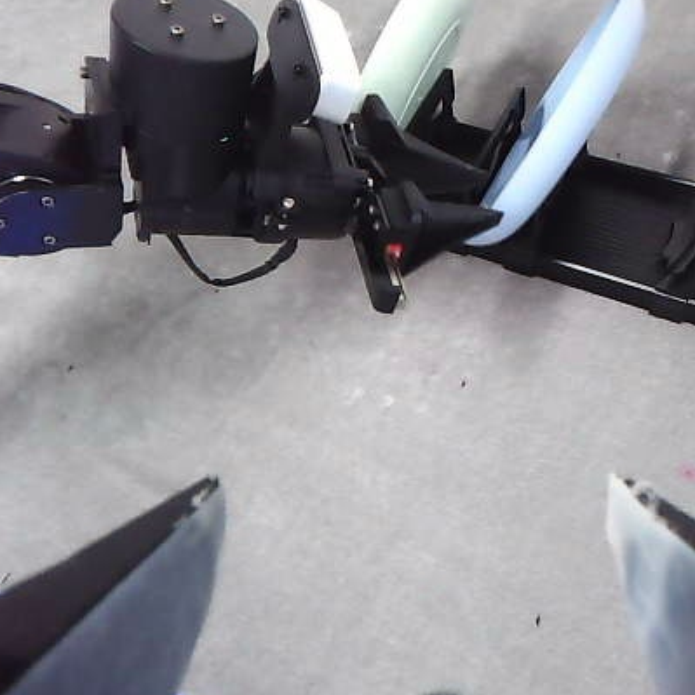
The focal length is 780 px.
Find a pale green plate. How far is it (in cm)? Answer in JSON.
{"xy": [422, 26], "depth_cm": 46.5}
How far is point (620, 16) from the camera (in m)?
0.441
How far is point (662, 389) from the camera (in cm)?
52.8
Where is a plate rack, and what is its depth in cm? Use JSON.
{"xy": [680, 244], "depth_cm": 56.4}
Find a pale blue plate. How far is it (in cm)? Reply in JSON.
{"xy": [566, 105], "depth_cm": 44.2}
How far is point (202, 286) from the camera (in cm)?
62.1
